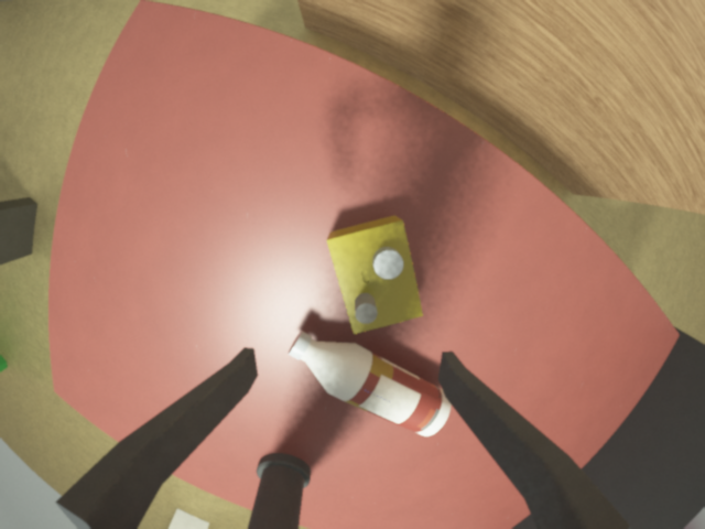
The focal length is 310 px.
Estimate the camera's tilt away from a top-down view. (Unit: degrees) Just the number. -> 15
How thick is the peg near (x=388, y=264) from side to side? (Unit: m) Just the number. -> 0.03
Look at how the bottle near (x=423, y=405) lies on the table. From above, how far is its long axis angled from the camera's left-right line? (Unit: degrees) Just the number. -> 33
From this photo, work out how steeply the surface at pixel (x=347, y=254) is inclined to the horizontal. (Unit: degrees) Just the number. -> 0
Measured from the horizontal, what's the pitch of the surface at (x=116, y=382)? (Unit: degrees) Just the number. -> 0
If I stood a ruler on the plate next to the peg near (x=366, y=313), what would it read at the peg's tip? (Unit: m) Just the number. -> 0.03
